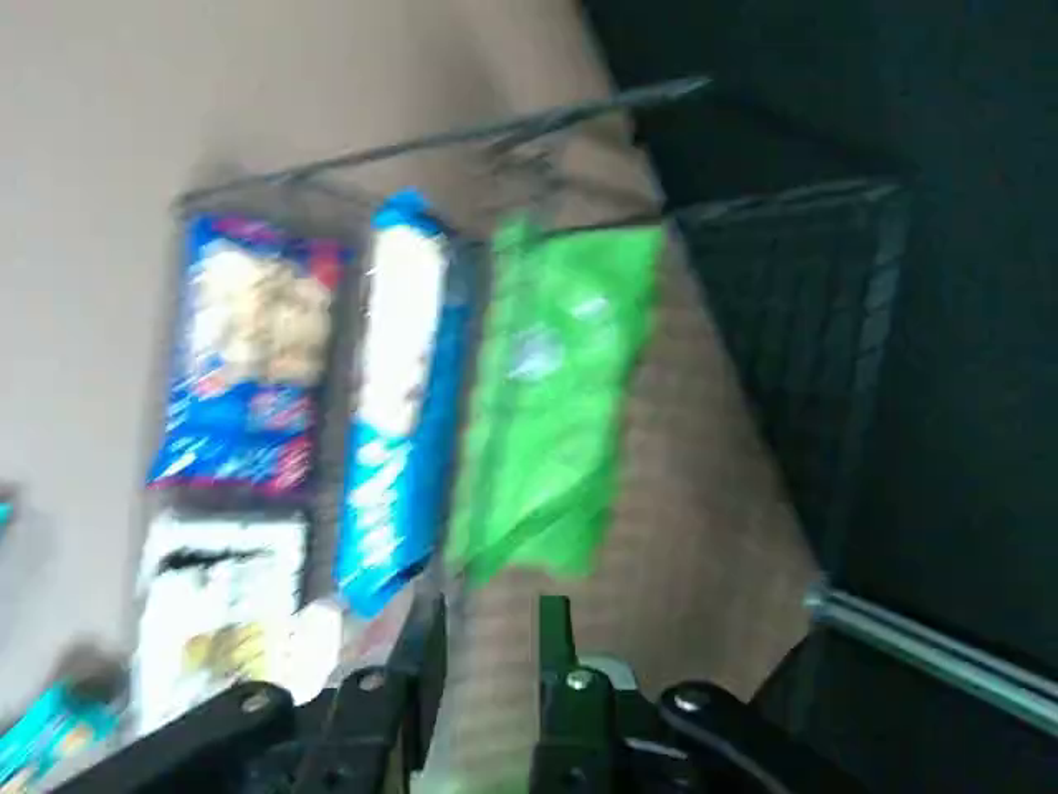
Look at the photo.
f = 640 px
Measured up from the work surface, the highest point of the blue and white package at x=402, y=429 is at 214 mm.
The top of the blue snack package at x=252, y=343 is 55 mm above the work surface.
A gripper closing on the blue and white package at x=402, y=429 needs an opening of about 61 mm.
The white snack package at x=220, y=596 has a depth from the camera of 466 mm.
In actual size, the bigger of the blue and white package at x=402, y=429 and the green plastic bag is the blue and white package.
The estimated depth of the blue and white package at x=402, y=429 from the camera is 363 mm.
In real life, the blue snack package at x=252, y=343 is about 195 mm long.
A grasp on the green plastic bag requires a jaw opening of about 46 mm.
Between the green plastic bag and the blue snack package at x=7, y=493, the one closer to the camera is the green plastic bag.
